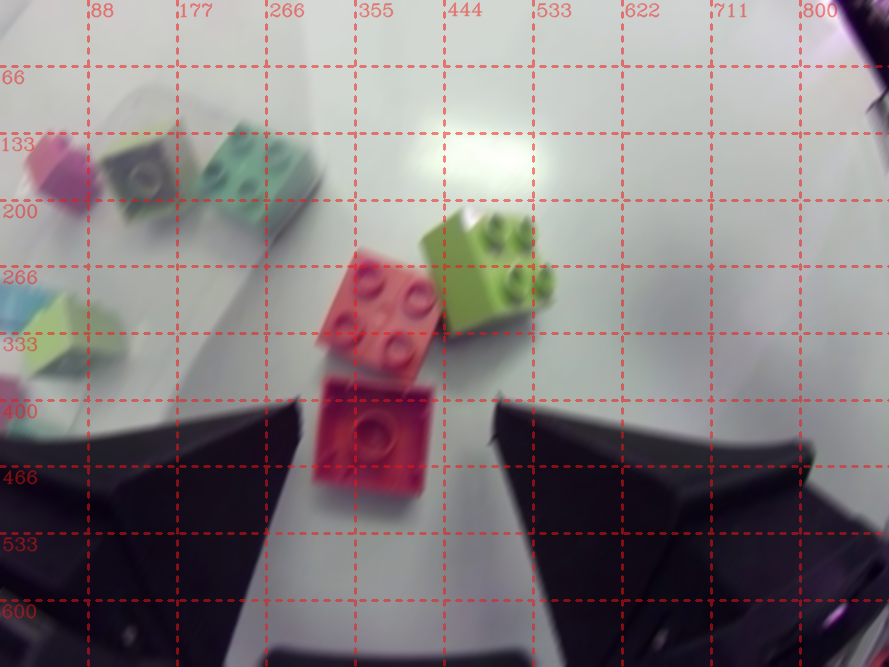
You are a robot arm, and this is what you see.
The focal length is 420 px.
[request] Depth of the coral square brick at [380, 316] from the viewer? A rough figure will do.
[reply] 5 inches.
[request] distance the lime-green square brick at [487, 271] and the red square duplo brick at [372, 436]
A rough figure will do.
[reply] 2 inches.
